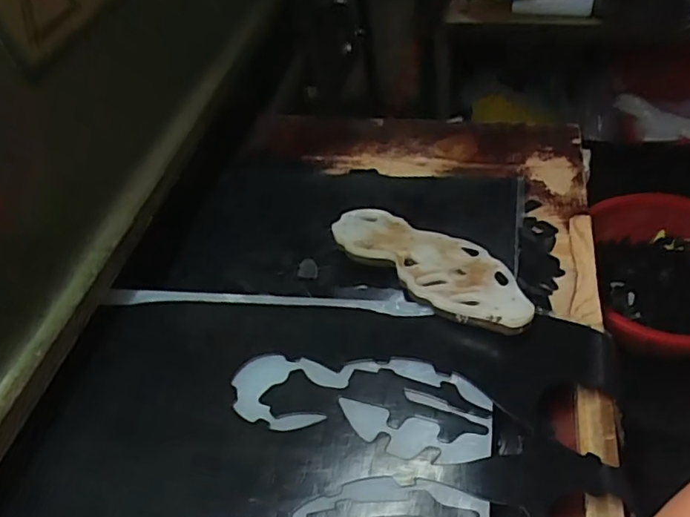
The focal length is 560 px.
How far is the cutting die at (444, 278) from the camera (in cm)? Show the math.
Opposite edges: (331, 231), (535, 307)
Actual size ≈ 23.6 cm
Size in pixels = √((535 − 331)² + (307 − 231)²) = 218 px
Depth = focal length × actual size / size in pixels = 560 × 23.6 / 218 = 60.6 cm
